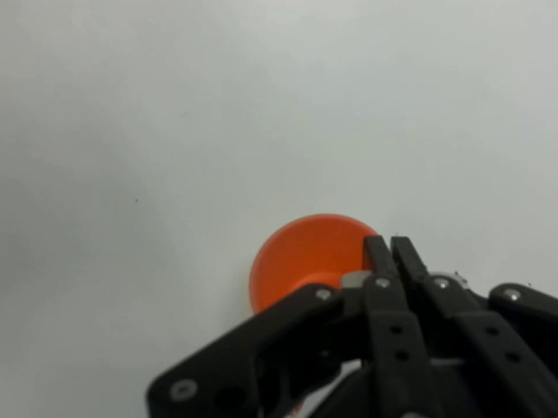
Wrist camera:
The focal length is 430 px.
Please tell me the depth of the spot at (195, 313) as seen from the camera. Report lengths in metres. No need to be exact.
0.25 metres
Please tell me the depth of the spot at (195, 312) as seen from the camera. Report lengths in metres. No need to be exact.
0.25 metres
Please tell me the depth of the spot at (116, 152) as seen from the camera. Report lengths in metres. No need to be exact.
0.23 metres
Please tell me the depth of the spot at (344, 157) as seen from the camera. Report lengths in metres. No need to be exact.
0.25 metres
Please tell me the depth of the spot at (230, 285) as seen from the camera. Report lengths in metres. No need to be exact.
0.25 metres
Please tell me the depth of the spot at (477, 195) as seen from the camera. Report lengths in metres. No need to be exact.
0.26 metres
